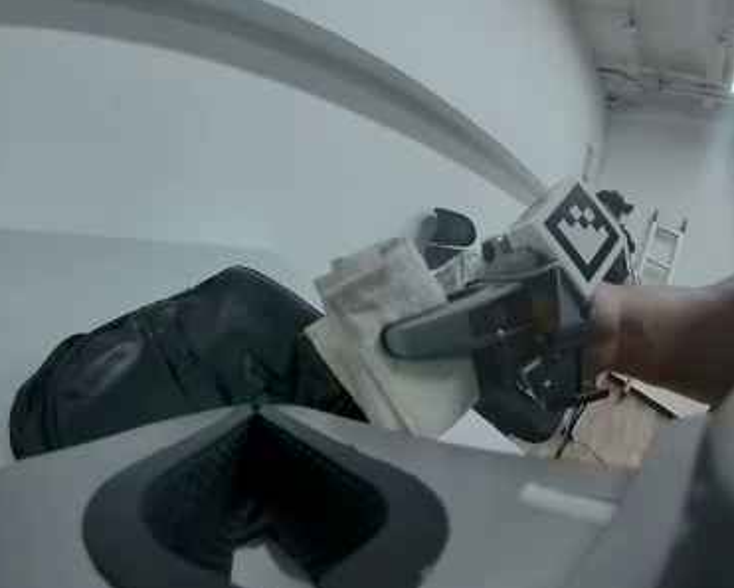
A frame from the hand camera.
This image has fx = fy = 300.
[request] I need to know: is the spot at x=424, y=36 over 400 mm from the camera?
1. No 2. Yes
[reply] 2
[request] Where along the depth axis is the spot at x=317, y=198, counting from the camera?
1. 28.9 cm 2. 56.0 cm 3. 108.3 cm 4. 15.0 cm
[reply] 3
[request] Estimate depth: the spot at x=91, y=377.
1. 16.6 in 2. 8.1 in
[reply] 2
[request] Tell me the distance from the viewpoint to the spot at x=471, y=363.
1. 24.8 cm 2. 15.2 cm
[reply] 1
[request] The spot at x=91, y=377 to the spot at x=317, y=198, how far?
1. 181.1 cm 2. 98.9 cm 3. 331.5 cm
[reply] 2
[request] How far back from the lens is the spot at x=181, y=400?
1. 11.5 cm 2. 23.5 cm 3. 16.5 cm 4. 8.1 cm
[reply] 2
